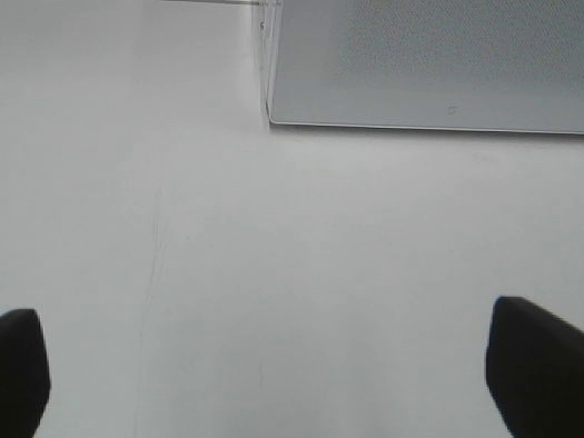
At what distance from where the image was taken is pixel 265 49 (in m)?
0.539

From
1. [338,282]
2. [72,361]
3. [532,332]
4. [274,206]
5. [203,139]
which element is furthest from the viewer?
[203,139]

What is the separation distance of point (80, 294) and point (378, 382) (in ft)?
0.739

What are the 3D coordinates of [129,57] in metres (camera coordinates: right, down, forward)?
(-0.181, -0.180, 0.605)

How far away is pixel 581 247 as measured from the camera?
47.8 centimetres

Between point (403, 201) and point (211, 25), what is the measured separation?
33.9 cm

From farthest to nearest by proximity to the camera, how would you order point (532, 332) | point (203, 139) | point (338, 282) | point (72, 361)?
point (203, 139) > point (338, 282) > point (72, 361) > point (532, 332)

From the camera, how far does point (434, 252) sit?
18.05 inches

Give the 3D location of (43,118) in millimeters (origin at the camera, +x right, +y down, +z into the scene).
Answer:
(-242, -98, 529)

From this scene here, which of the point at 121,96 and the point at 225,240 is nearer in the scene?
the point at 225,240

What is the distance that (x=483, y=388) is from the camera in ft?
1.272

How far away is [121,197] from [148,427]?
0.202 m

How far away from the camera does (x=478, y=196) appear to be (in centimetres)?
50.8

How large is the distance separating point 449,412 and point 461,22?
0.309 meters

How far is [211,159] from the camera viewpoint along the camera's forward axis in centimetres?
51.1

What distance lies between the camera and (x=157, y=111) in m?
0.550

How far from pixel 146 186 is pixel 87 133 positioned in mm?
93

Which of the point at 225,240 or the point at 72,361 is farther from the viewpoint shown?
the point at 225,240

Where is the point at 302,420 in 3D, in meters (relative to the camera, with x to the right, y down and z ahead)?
(0.006, 0.131, 0.361)

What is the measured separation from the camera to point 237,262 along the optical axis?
43.8 centimetres

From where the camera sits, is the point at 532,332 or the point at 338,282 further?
the point at 338,282

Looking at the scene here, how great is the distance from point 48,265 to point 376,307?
0.254 m

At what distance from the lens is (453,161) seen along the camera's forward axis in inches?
21.06
